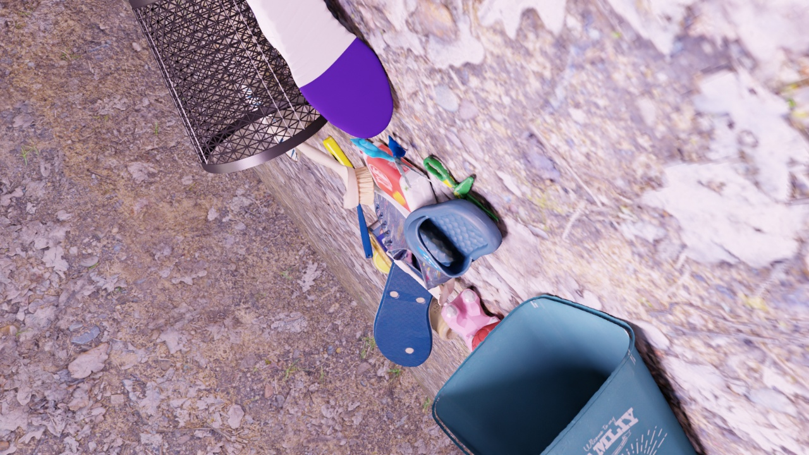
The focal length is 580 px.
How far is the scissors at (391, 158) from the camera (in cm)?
71.0
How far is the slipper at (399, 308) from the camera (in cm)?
108.7
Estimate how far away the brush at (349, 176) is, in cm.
92.4
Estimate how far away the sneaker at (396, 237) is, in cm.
89.7
